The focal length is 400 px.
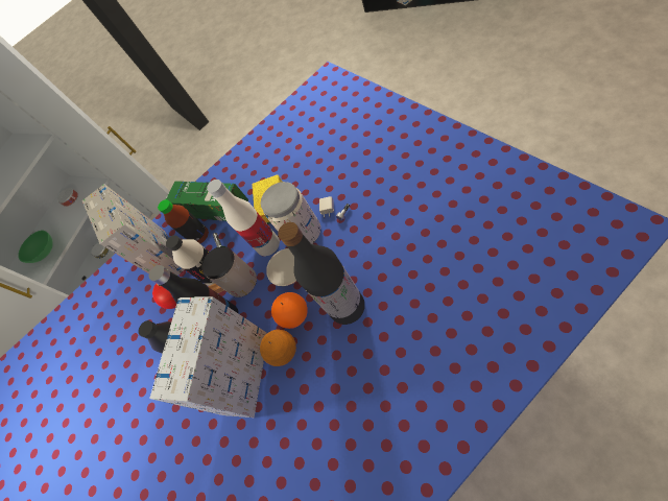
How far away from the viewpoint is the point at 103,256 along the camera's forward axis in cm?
207.5

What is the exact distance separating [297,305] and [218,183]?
0.901 feet

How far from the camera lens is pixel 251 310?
87.5 centimetres

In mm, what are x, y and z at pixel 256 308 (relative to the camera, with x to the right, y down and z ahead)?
(-168, 125, 874)

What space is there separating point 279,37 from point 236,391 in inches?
97.05

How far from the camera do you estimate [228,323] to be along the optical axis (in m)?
0.697

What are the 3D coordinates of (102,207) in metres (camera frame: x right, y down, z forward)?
(-0.491, -0.092, 0.859)

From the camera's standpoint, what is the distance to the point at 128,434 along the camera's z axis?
82.4 centimetres

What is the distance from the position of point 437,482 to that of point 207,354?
411mm

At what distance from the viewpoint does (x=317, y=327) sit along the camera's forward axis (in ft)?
2.658

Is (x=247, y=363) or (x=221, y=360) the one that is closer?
(x=221, y=360)

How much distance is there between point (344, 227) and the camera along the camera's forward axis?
35.57 inches

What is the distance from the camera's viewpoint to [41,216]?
1.897 meters

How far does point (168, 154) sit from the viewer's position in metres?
2.344

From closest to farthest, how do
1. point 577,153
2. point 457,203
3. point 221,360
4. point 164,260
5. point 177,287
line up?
point 221,360, point 177,287, point 457,203, point 164,260, point 577,153

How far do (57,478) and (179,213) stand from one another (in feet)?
1.960

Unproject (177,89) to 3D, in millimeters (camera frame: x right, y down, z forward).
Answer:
(-828, -855, 2145)

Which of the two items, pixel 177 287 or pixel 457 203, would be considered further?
pixel 457 203

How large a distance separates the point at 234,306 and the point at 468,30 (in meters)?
1.957

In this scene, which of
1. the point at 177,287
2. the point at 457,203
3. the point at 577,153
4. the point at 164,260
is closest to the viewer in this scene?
the point at 177,287

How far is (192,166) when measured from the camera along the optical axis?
223.2 cm

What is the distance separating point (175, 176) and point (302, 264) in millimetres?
1869
